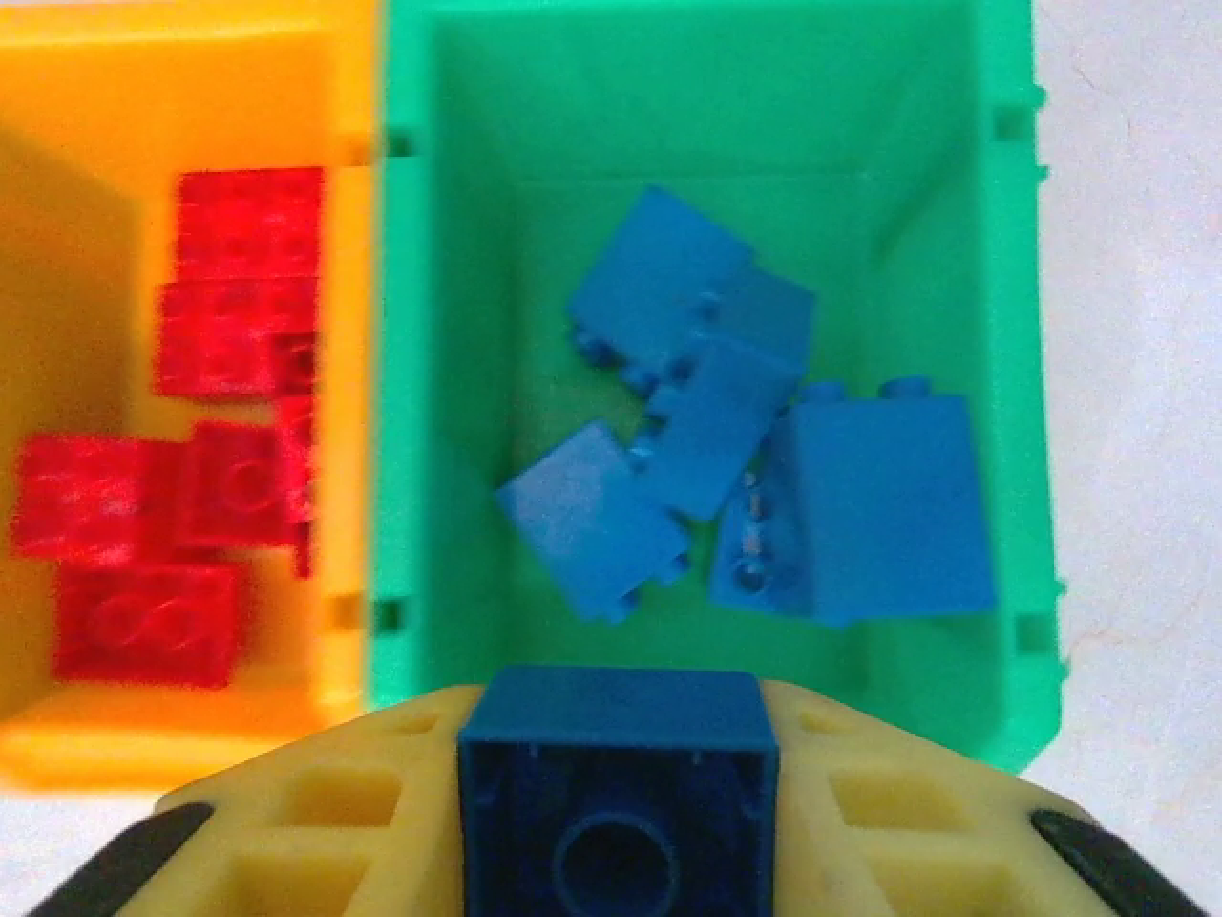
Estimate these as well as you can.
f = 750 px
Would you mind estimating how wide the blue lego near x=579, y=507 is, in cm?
It's about 2.8 centimetres across.
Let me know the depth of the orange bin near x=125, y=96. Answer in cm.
Looks like 16.8 centimetres.
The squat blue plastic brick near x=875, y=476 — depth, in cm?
Roughly 13.1 centimetres.
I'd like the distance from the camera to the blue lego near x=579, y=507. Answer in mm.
About 177 millimetres from the camera.
